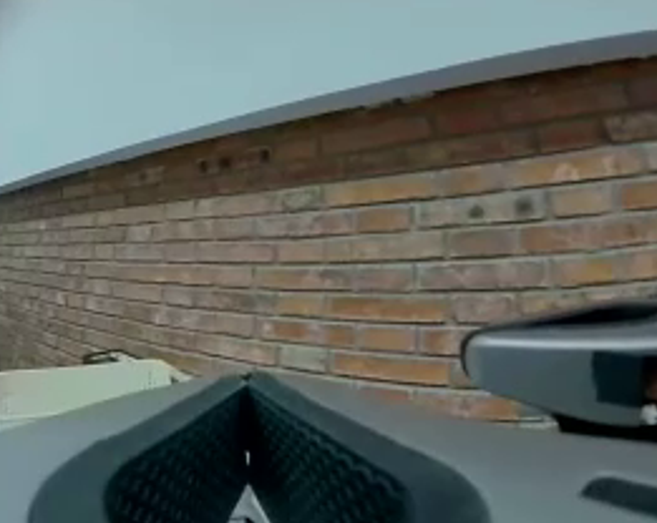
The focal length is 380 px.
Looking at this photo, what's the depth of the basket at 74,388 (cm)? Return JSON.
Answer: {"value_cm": 68.1}
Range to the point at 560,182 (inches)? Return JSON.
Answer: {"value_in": 25.1}
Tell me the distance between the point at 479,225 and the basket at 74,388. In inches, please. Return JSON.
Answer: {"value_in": 34.2}
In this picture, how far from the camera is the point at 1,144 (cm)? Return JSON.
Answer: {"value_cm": 122.8}
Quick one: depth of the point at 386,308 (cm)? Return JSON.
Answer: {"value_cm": 76.2}
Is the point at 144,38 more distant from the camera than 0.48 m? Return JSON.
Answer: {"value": true}
